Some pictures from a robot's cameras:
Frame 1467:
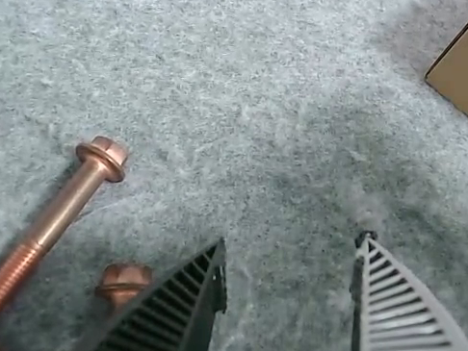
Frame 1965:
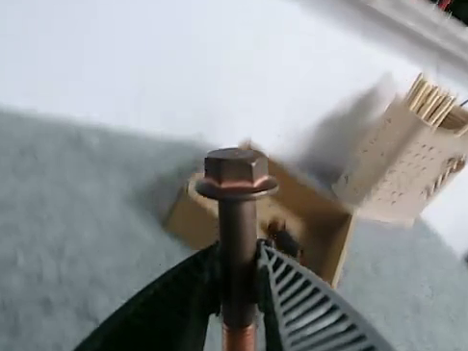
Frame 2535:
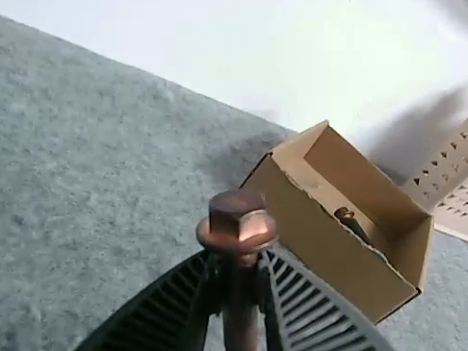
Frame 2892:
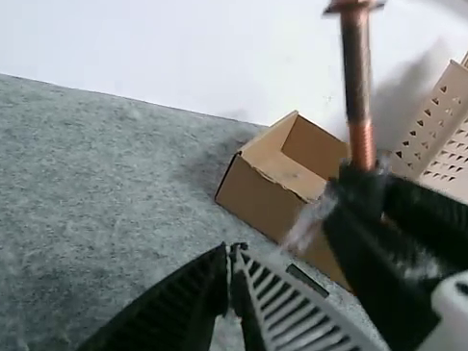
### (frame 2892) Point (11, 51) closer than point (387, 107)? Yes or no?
Yes.

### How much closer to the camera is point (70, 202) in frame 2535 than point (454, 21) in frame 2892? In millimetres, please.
270 mm.

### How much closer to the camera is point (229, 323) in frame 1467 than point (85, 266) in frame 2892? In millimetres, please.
96 mm.

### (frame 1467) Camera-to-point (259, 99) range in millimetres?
Roughly 218 mm.

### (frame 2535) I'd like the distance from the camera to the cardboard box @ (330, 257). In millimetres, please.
Roughly 323 mm.

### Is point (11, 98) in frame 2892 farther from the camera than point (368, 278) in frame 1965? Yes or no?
No.

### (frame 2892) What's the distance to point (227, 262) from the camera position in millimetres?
Roughly 132 mm.

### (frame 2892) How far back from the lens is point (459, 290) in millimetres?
Roughly 108 mm.

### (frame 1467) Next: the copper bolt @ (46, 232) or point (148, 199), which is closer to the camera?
The copper bolt @ (46, 232).

